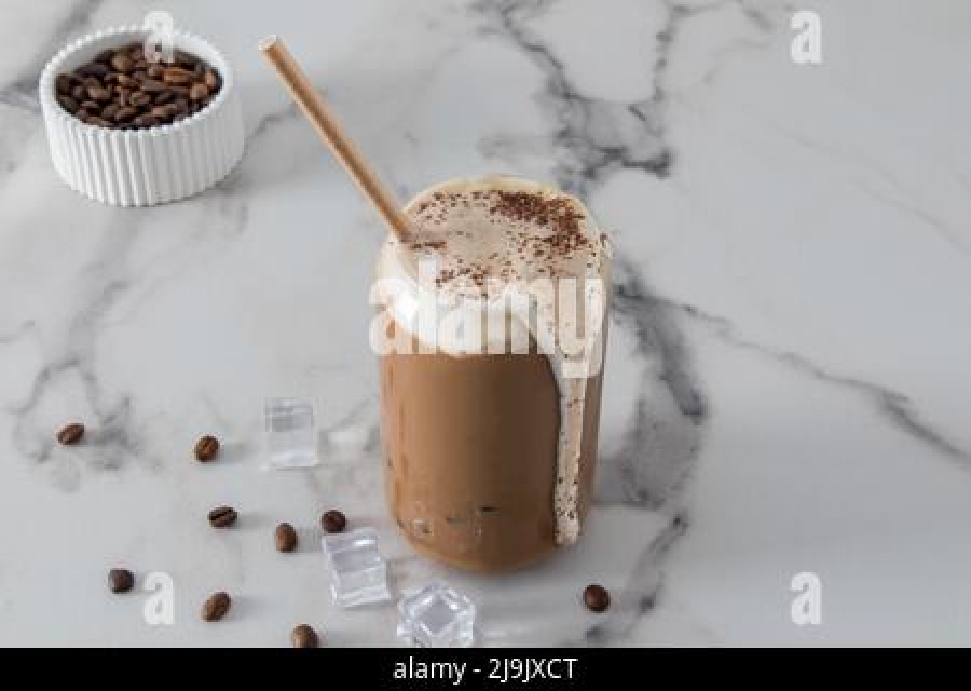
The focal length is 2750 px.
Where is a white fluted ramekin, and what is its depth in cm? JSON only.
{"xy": [143, 150], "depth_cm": 101.3}
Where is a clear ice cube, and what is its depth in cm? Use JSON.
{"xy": [357, 568], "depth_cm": 89.8}
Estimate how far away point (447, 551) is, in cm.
89.9
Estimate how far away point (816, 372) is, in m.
0.968
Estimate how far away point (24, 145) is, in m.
1.057
